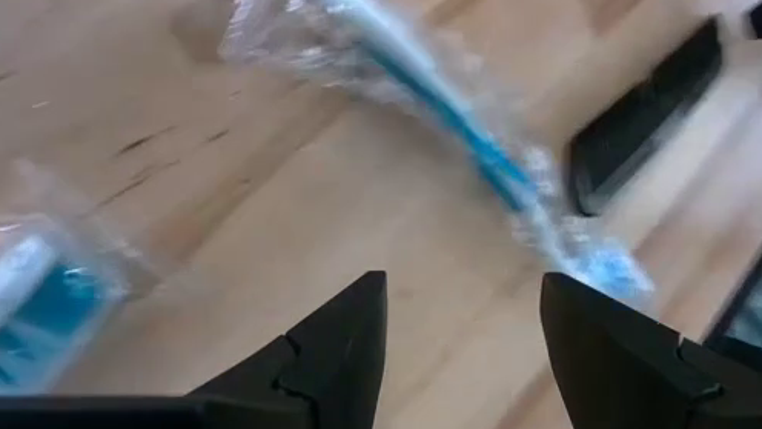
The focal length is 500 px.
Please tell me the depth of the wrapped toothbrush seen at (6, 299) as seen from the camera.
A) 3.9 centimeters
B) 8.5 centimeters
B)
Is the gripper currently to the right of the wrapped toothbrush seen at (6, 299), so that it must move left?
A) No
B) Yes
B)
